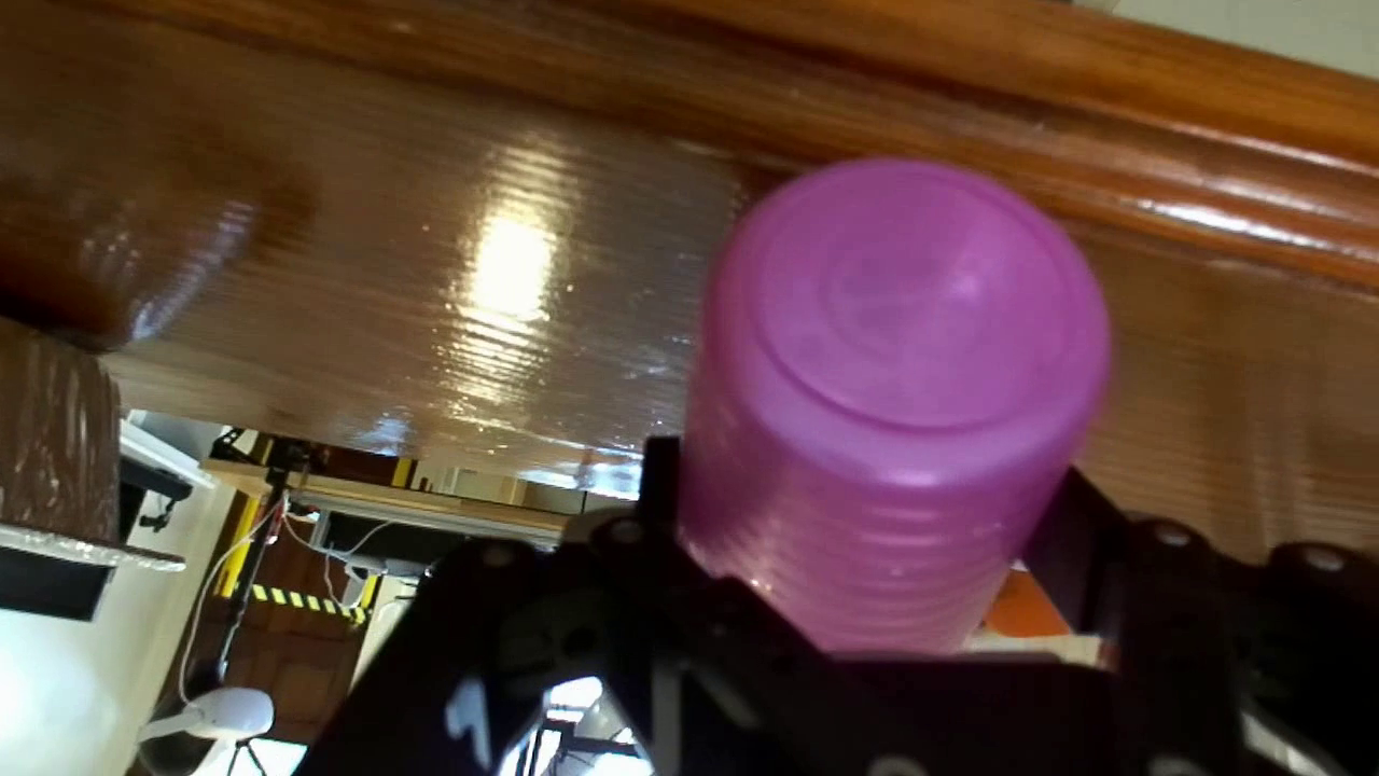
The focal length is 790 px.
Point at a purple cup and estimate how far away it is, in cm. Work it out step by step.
Position in the image: (902, 362)
Edge pixels: (703, 306), (1052, 492)
Span in pixels = sqrt((1052 - 703)^2 + (492 - 306)^2) = 395 px
True span ≈ 6.4 cm
Distance from the camera = focal length * true span / span in pixels = 790 * 6.4 / 395 = 12.8 cm
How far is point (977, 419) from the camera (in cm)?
12.1
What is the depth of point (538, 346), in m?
0.219
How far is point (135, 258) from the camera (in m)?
0.205
